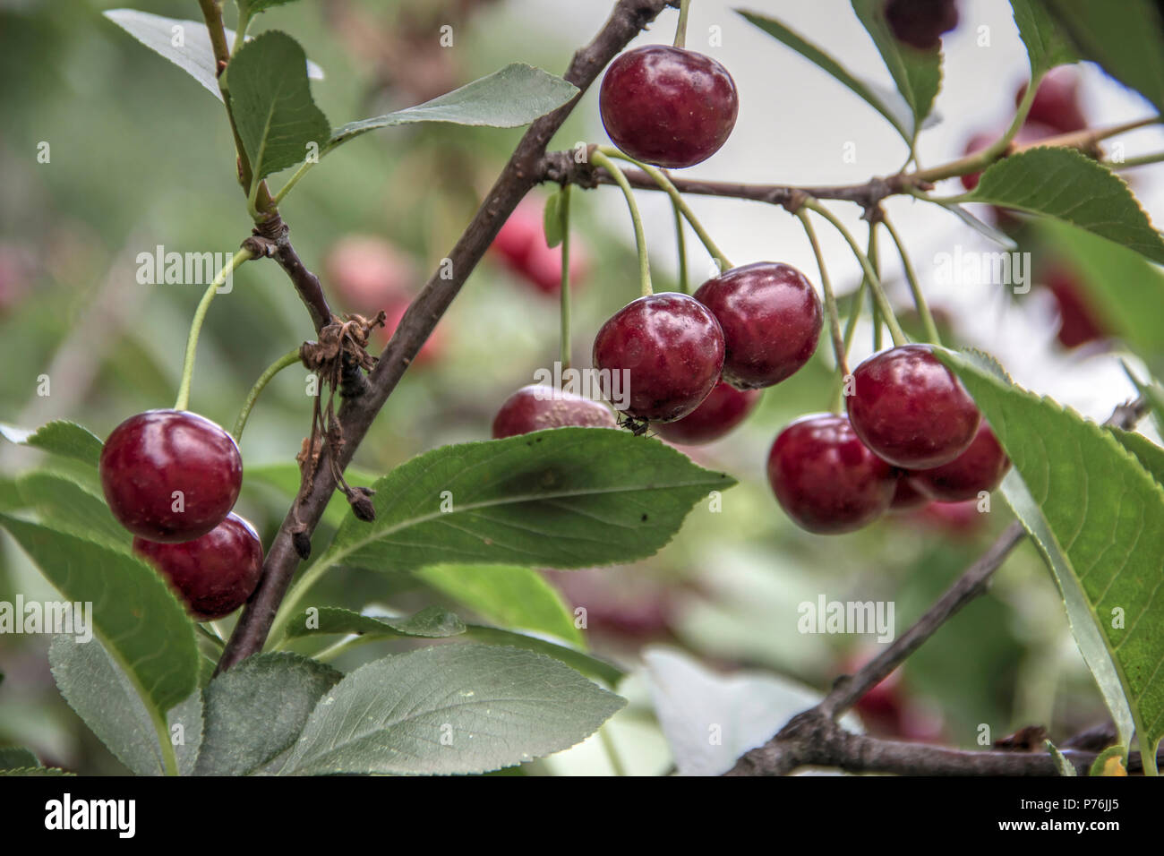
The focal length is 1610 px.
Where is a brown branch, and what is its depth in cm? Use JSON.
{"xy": [850, 689], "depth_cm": 25.0}
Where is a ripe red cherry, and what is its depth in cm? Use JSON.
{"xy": [170, 475], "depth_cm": 21.3}
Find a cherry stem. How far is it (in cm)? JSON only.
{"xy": [826, 302], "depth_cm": 25.0}
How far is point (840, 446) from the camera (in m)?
0.260
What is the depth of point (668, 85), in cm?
22.3
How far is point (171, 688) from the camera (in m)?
0.208
